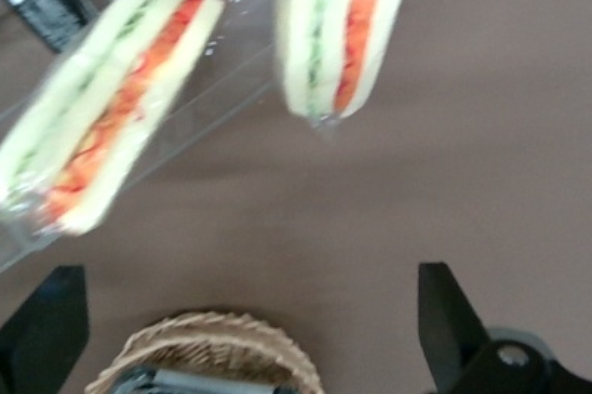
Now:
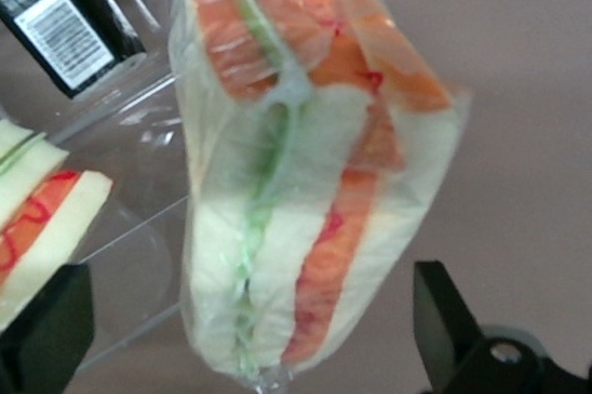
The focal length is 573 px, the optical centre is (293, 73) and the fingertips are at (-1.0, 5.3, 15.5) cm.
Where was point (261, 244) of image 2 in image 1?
out of view
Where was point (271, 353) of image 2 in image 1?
[330, 86]
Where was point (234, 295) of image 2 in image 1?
[315, 29]
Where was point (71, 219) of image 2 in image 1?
[205, 20]
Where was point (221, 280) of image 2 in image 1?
[308, 18]
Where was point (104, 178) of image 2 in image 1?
out of view
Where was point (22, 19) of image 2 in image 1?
out of view
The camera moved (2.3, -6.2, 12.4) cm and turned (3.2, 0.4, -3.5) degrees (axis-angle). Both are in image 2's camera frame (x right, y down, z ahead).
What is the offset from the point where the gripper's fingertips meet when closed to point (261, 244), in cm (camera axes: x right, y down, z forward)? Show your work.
Same point in image 1: out of view, so can't triangulate
Estimated depth ≈ 13.0 cm
Right of the camera = (x − centre x) × depth ÷ focal length = (261 − 293) × 13.0 ÷ 573 = -0.7 cm
Down from the camera = (y − centre y) × depth ÷ focal length = (244 − 73) × 13.0 ÷ 573 = 3.9 cm
From the fingertips = (right, down, depth) − fingertips = (-0.7, 3.9, 13.0) − (-1.0, 5.3, 15.5) = (0.3, -1.4, -2.5) cm
If I closed now, would that point be between the fingertips? maybe
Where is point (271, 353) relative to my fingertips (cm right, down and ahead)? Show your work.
Same point in image 1: (330, 86)
Lens distortion: small
With the camera's turn undone = (330, 86) rotated by (-3.2, -0.4, 3.5) degrees = (324, 120)
Disparity in y = 120 − 353 = -233 px
Pixels from centre = 120 − 73 = 47 px
Depth = (focal length × move down − pixels from centre × move ahead) ÷ disparity = (573 × (-6.2) − 47 × 12.4) ÷ (-233) = (-3552.6 − 582.8) ÷ (-233) = -4135.4 ÷ (-233) = 17.7 cm
Right of the camera = (x − centre x) × depth ÷ focal length = (271 − 293) × 17.7 ÷ 573 = -0.7 cm
Down from the camera = (y − centre y) × depth ÷ focal length = (353 − 73) × 17.7 ÷ 573 = 8.6 cm
From the fingertips = (right, down, depth) − fingertips = (-0.7, 8.6, 17.7) − (-1.0, 5.3, 15.5) = (0.3, 3.3, 2.2) cm
If I closed now, would that point be between the fingertips? no
